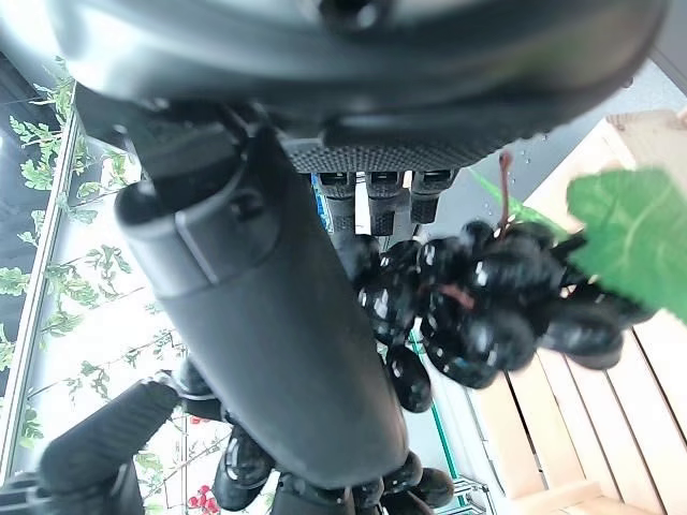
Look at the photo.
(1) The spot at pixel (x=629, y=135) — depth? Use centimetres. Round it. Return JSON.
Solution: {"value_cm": 25}
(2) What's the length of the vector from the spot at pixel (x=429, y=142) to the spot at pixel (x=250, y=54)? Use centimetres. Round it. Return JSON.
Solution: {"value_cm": 4}
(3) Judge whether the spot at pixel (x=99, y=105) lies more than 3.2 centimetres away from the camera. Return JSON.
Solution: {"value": true}
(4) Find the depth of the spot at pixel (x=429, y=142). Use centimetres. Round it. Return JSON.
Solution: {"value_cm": 7}
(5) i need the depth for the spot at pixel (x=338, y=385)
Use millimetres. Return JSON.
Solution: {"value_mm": 81}
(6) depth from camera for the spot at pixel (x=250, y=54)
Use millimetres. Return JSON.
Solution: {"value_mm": 41}
